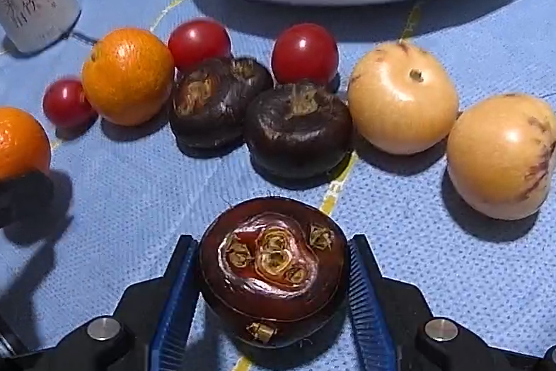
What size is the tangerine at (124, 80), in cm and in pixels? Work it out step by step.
Real size ≈ 4.3 cm
Endpoints: (100, 114), (157, 37)
Apparent size = √((157 − 100)² + (114 − 37)²) = 96 px
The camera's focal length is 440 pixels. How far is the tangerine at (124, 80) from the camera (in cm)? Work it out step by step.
Distance = focal length × real size ÷ apparent size = 440 × 4.3 ÷ 96 = 19.7 cm
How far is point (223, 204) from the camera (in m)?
0.166
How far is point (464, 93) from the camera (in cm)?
17.2
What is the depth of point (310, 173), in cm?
15.5
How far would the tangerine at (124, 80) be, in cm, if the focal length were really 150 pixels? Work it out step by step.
Distance = focal length × real size ÷ apparent size = 150 × 4.3 ÷ 96 = 6.7 cm
